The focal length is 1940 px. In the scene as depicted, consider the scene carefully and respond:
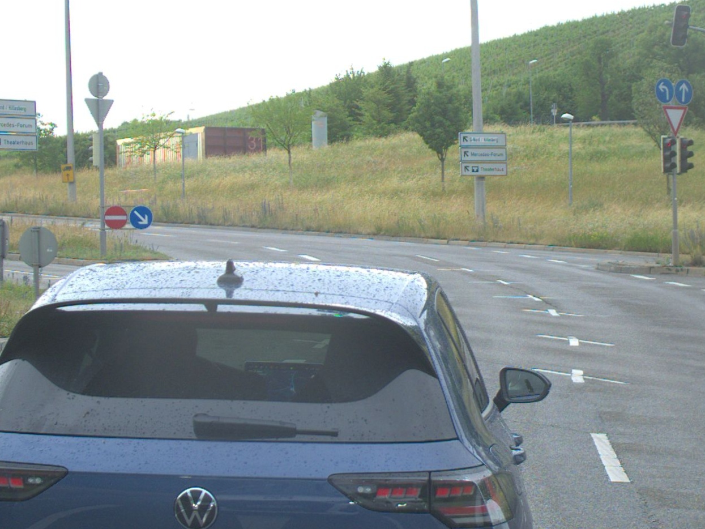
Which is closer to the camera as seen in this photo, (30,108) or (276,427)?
(276,427)

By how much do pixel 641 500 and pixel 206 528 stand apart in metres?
7.51

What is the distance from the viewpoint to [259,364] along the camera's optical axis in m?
5.08

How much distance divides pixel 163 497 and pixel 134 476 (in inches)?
4.1

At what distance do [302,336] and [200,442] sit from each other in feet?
1.25

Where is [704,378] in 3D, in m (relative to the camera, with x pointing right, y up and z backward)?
(3.76, -1.20, -20.78)

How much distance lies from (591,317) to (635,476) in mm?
17155

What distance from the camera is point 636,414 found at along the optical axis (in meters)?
17.1

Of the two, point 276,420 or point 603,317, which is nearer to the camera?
point 276,420

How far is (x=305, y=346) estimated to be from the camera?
16.8 ft

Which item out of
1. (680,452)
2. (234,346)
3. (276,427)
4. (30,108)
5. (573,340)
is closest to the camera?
(276,427)

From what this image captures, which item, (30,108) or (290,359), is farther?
(30,108)

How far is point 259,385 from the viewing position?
4.99 meters

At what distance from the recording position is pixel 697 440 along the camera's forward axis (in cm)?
1524

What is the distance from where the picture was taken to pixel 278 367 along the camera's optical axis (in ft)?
16.4

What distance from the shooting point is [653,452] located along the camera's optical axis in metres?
14.4

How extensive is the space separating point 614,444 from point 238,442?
10.4 meters

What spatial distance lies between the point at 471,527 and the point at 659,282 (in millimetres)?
34992

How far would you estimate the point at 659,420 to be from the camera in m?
16.8

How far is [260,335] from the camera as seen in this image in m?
5.07

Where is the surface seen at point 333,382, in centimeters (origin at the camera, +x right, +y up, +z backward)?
(-5, -31, -507)

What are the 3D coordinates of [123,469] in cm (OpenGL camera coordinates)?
(-57, -51, -483)

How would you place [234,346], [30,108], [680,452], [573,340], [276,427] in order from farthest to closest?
[30,108] → [573,340] → [680,452] → [234,346] → [276,427]
